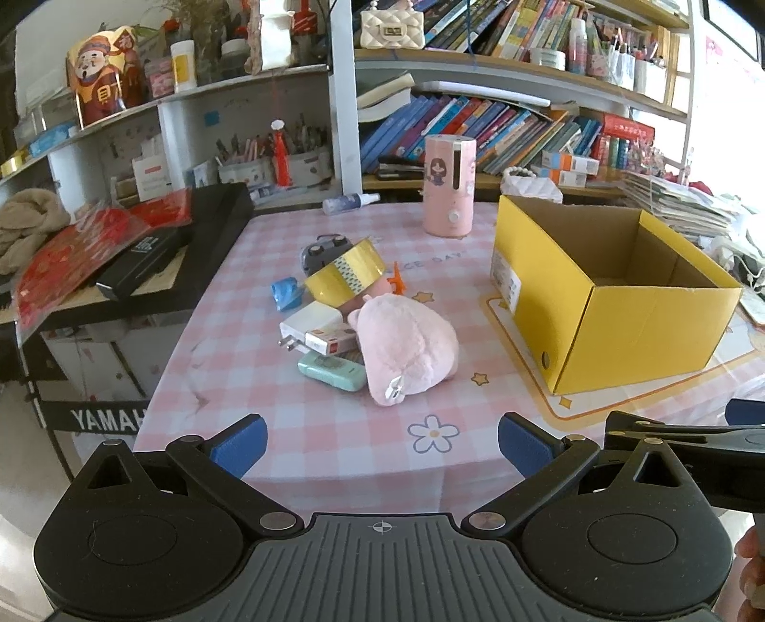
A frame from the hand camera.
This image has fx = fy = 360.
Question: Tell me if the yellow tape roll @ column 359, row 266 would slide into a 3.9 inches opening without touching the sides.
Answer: yes

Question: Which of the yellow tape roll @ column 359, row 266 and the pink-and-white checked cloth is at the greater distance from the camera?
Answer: the yellow tape roll

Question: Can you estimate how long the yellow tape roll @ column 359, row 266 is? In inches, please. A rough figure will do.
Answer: roughly 3 inches

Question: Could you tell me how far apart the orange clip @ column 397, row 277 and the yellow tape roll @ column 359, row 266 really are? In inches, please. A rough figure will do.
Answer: roughly 2 inches

